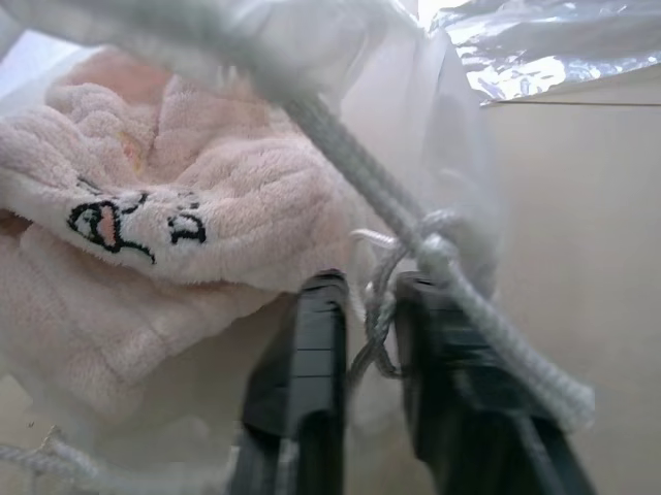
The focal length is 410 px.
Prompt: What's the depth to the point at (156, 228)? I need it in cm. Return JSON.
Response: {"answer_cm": 11.4}

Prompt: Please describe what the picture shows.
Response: The picture shows a soft, pale pink fabric item with dark embroidery beside translucent plastic, with a knotted light grey cord and black gripper fingers in the foreground.

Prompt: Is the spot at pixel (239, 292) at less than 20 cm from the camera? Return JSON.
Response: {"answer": true}

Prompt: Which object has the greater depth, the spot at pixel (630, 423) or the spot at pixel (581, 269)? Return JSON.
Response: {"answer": "spot at pixel (581, 269)"}

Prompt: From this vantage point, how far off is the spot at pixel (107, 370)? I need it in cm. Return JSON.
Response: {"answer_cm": 11.9}

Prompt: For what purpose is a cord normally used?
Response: A cord is normally used for tying, fastening or pulling things.

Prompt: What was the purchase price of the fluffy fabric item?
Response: The price of the fabric item cannot be determined from the photo.

